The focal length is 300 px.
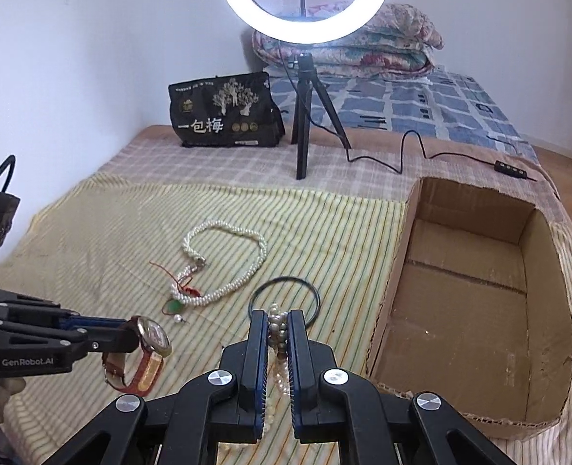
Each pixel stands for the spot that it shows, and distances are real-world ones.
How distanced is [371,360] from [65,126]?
69.4 cm

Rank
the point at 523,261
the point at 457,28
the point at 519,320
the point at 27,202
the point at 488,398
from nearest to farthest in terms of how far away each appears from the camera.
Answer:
the point at 488,398 → the point at 519,320 → the point at 523,261 → the point at 27,202 → the point at 457,28

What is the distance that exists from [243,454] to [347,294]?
17.6cm

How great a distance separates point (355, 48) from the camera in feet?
3.19

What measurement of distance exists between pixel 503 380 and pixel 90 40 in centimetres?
89.9

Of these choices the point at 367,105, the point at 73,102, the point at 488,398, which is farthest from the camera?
the point at 367,105

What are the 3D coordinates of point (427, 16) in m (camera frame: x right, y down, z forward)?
(0.714, -1.080, 1.086)

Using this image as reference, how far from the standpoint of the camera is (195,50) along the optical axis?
2.707 feet

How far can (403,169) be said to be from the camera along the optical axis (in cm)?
46.0

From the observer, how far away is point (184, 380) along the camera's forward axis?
233mm

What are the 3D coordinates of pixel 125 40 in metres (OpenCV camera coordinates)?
(-0.401, -0.491, 0.566)

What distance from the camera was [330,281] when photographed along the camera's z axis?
11.88 inches

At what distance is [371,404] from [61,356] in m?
0.16

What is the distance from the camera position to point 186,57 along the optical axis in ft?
2.60

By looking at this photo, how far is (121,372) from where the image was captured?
0.18 metres

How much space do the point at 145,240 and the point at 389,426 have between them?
1.282 ft

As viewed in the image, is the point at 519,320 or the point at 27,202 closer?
the point at 519,320

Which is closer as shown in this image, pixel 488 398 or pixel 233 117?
pixel 488 398

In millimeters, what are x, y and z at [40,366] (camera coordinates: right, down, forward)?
(-131, 71, 109)

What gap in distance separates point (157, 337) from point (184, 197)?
1.036 ft

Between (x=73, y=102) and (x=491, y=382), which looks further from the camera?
(x=73, y=102)

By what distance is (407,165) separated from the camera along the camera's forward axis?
46.8cm

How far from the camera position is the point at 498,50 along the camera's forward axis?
102.8 centimetres
